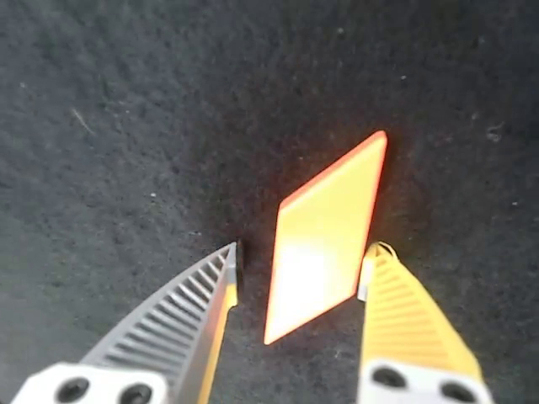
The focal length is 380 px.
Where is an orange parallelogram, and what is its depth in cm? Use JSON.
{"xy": [324, 218], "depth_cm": 11.4}
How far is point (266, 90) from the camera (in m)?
0.105
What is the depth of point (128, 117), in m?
0.114
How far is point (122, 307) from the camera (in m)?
0.147
